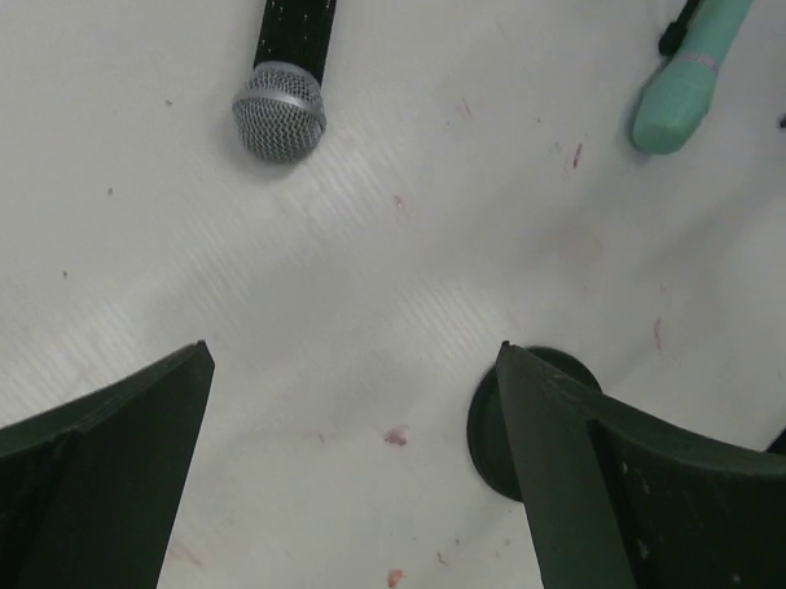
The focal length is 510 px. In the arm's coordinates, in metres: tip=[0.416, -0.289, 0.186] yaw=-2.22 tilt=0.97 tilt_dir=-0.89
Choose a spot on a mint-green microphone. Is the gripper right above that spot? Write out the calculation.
Mint-green microphone: at (693, 66)
Going straight down, the gripper lands at: (275, 339)
Error right in the image ≈ 0.292 m
Error up in the image ≈ 0.196 m
Image right, in the arm's axes = (cos(yaw), sin(yaw)) = (cos(-2.22), sin(-2.22)) = (-0.605, -0.797)
Image up, in the arm's axes = (-sin(yaw), cos(yaw)) = (0.797, -0.605)
Move = error right × image right + error up × image up = 0.292 × (-0.605, -0.797) + 0.196 × (0.797, -0.605) = (-0.020, -0.351) m
Target = tip + move = (0.416, -0.289) + (-0.020, -0.351) = (0.396, -0.640) m
Distance to move = √((-0.020)² + (-0.351)²) = 0.352 m
Lined up (within 0.02 m)? 0.352 ≥ 0.02, so no
